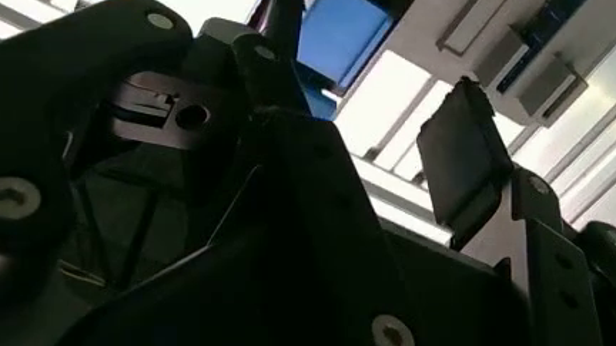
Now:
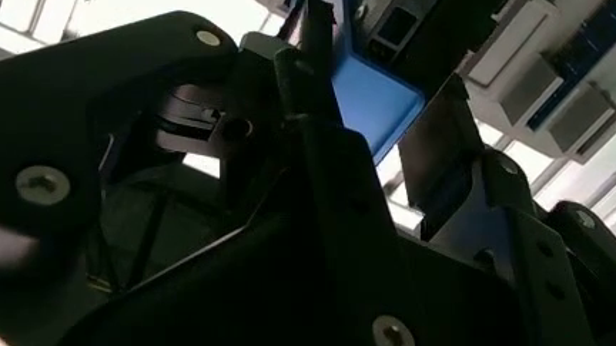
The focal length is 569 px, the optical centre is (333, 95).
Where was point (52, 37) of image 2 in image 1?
[67, 4]
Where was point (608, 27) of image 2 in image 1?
[567, 0]
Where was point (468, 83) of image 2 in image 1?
[444, 51]
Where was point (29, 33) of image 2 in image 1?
[47, 0]
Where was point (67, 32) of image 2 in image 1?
[81, 0]
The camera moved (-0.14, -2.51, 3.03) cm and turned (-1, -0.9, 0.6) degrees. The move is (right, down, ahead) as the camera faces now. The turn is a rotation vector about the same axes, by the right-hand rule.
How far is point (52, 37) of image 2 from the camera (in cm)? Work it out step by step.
In image 1: (67, 4)
Lens distortion: small
Without the rotation = (67, 4) rotated by (1, 0.9, -0.6) degrees = (76, -3)
Shift in y = -3 - 37 = -40 px
Pixels from centre = -3 - 95 = -98 px
Depth = (focal length * move down - pixels from centre * move ahead) / shift = (569 * (-2.51) - (-98) * 3.03) / (-40) = (-1428.19 - (-296.94)) / (-40) = -1131.25 / (-40) = 28.3 cm
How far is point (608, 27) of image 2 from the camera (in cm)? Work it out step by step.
In image 1: (567, 0)
Lens distortion: small
Without the rotation = (567, 0) rotated by (1, 0.9, -0.6) degrees = (577, -13)
Shift in y = -13 - 27 = -40 px
Pixels from centre = -13 - 95 = -108 px
Depth = (focal length * move down - pixels from centre * move ahead) / shift = (569 * (-2.51) - (-108) * 3.03) / (-40) = (-1428.19 - (-327.24)) / (-40) = -1100.95 / (-40) = 27.5 cm
